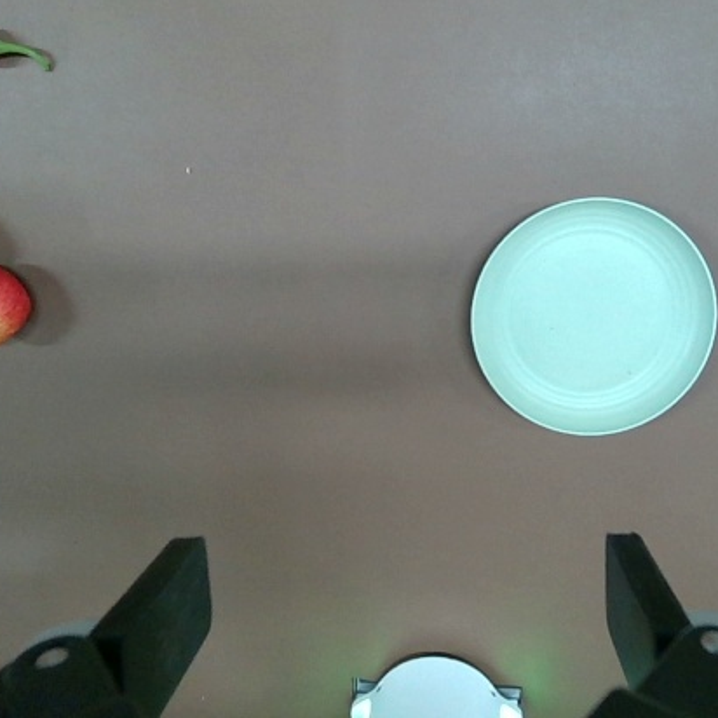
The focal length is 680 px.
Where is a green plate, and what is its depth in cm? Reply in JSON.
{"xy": [593, 307], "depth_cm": 63.2}
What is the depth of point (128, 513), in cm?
70.9
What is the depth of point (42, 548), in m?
0.724
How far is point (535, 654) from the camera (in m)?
0.721
